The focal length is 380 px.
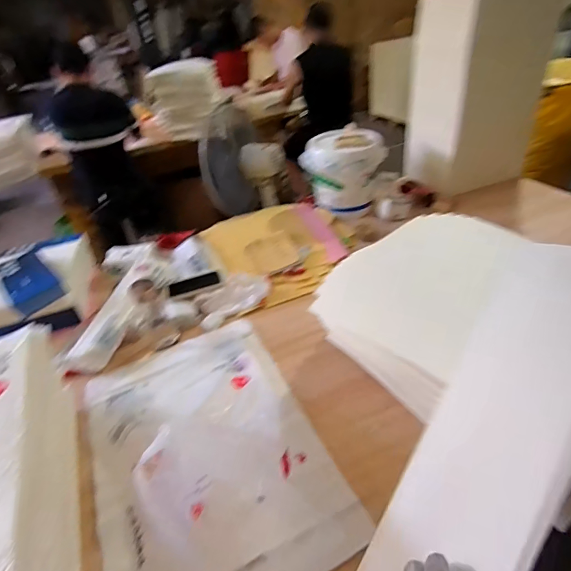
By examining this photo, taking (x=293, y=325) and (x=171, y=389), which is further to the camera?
(x=293, y=325)

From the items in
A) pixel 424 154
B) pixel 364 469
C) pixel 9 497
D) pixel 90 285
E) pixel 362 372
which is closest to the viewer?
pixel 9 497

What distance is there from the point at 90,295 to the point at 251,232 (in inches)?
21.34

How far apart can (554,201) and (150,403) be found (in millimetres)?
1460

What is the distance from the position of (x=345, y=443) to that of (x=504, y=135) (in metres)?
1.244

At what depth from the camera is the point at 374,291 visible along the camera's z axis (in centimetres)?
75.1

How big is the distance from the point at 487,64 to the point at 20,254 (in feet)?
5.243

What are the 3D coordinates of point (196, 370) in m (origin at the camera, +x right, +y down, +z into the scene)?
(-0.208, 0.199, 0.898)

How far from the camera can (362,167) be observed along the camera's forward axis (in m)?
1.286

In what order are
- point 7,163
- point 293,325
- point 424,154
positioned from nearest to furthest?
point 293,325 < point 424,154 < point 7,163

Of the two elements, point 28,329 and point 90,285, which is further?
point 90,285

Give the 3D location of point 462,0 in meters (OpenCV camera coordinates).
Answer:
(0.546, -0.879, 1.185)

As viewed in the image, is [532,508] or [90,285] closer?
[532,508]

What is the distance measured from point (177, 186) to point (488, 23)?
193.7cm

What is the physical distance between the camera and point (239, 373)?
855 mm

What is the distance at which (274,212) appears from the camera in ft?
4.744

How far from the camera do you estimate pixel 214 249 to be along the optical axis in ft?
4.075

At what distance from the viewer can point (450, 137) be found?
1.388 metres

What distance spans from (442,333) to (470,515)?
313 millimetres

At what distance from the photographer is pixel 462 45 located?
1.243 m

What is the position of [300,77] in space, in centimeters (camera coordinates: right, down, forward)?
(9.4, -133.8, 247.3)

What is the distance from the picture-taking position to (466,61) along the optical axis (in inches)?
49.43

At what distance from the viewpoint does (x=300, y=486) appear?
65.4 centimetres
